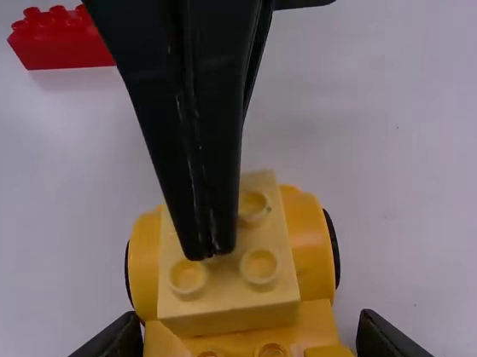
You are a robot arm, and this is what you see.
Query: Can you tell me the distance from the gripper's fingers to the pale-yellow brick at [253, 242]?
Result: The fingertips are 1.2 inches from the pale-yellow brick at [253, 242].
